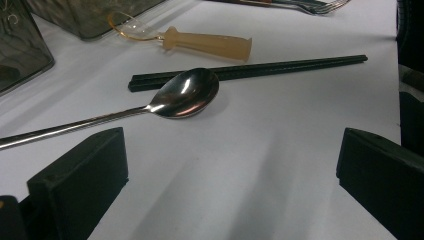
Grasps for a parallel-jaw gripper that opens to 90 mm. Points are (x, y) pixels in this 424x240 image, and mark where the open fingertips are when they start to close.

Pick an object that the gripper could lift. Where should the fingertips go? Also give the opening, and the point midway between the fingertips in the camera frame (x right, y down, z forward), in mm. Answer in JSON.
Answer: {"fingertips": [[189, 62], [208, 32]], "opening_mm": 53, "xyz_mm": [-12, -69, 203]}

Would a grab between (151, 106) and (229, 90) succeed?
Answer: No

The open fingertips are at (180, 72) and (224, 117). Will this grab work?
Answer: Yes

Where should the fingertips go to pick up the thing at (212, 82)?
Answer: [[175, 71], [213, 128]]

